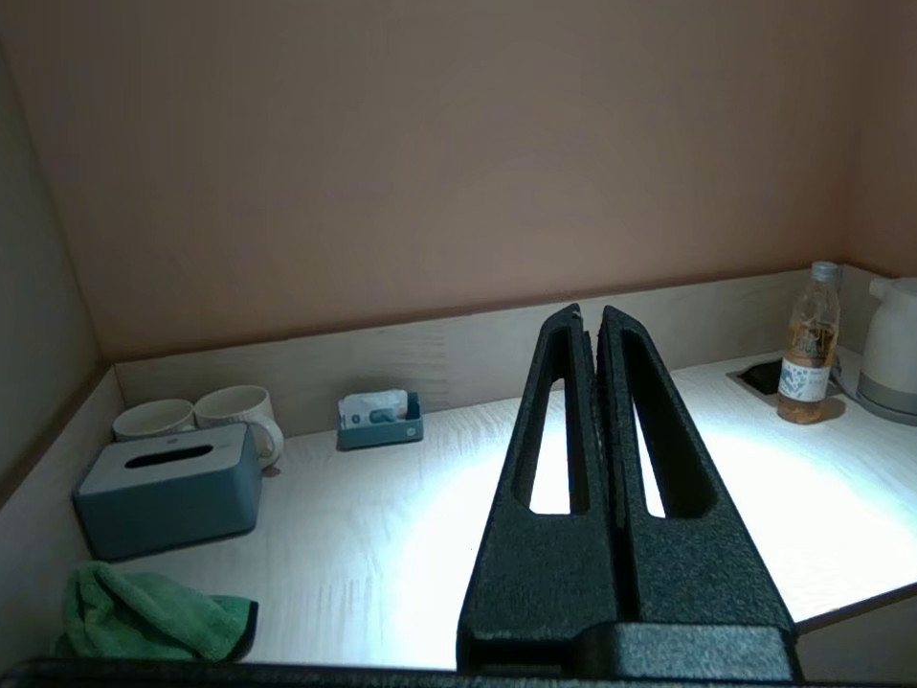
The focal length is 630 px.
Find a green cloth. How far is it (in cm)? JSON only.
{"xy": [135, 614], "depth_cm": 52.7}
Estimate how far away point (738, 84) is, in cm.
94.9
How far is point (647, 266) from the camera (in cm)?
102.1
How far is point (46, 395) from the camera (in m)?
0.641
